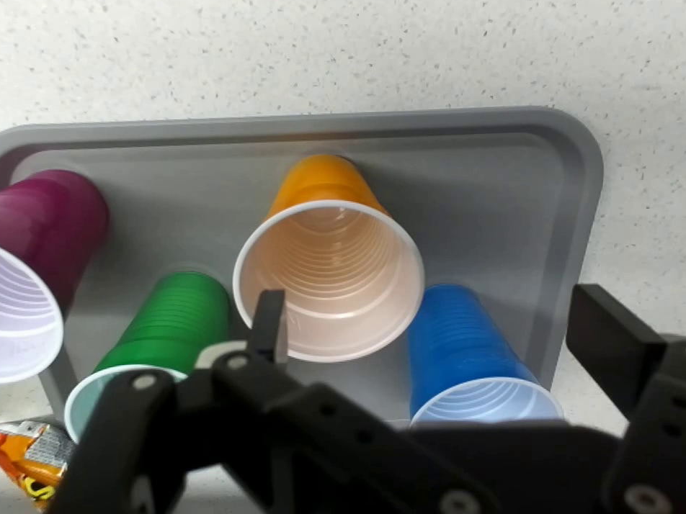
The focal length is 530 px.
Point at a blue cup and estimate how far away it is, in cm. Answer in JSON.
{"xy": [473, 381], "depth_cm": 29.1}
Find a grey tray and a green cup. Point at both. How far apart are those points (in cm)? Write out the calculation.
Grey tray: at (483, 174), depth ≈ 35.7 cm
Green cup: at (178, 324), depth ≈ 32.3 cm
Gap in the image plane ≈ 22.0 cm
Depth gap = 35.7 - 32.3 = 3.4 cm
Straight-line distance = sqrt(gap in the image plane^2 + depth gap^2) = sqrt(22.0^2 + 3.4^2) = 22.3 cm
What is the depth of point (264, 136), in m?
0.335
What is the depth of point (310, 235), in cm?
36.2
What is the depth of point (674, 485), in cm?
7.1
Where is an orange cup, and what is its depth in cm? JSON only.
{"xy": [328, 250], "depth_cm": 35.4}
